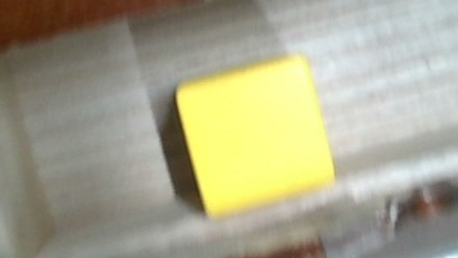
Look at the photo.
Find the distance between the yellow block and the camera. Answer: Roughly 0.216 m.
Not the length, the width: how wide is the yellow block? Answer: Roughly 0.049 m.
From where this photo was taken, how far away is the handle? Answer: Roughly 0.244 m.
